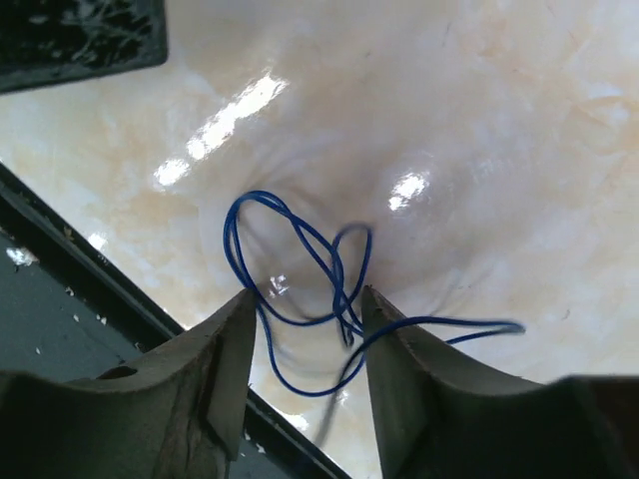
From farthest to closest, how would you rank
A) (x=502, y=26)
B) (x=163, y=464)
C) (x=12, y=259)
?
(x=12, y=259) > (x=502, y=26) > (x=163, y=464)

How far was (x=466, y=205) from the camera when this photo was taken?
0.137 meters

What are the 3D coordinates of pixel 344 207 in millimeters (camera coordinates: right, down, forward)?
(9, -12, 137)

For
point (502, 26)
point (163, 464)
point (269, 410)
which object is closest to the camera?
point (163, 464)

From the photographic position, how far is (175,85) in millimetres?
120

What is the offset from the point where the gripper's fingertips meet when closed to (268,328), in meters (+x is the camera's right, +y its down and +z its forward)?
(-0.017, 0.014, 0.008)

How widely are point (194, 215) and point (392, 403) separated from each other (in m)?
0.090

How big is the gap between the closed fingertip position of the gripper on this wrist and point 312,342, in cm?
2.4

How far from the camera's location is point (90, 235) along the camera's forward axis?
141 mm

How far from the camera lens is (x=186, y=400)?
0.217 ft

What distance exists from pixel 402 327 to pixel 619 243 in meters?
0.101

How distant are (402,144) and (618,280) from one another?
0.103m

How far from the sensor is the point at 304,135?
127mm

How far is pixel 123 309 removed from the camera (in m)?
0.154

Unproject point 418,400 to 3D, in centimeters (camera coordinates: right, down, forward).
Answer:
(1.8, 2.9, 7.2)

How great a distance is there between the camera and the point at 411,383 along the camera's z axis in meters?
0.077

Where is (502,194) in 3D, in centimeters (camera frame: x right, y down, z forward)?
(6.4, -1.7, 13.6)

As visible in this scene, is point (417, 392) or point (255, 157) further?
point (255, 157)

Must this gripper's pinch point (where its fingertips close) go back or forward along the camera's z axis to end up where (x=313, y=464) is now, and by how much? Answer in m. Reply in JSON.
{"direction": "forward", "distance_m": 0.043}

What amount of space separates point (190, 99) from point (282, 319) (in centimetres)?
8.7

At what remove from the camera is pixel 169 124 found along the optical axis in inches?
4.92

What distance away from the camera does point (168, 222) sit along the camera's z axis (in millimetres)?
139

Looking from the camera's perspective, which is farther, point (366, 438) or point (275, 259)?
point (366, 438)

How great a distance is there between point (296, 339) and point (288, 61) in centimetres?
10.4

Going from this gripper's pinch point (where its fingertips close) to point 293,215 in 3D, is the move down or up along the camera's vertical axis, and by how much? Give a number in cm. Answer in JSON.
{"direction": "up", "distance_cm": 3.0}

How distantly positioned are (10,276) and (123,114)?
0.078 m

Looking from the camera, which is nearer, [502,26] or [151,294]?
[502,26]
